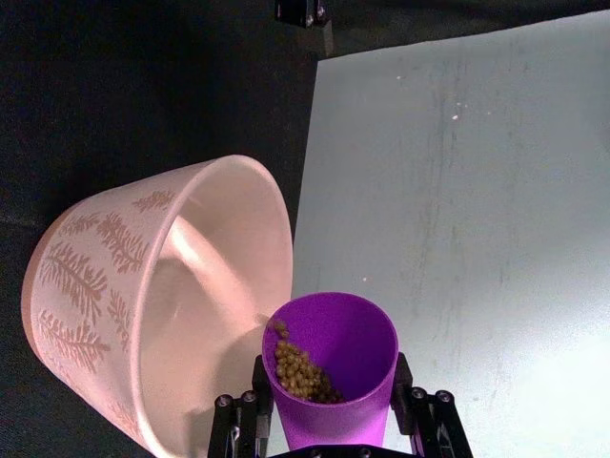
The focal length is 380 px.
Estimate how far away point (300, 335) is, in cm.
16.5
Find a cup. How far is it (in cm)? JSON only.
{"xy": [149, 245], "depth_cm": 11.8}
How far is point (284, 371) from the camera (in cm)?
15.8
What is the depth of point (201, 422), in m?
0.175
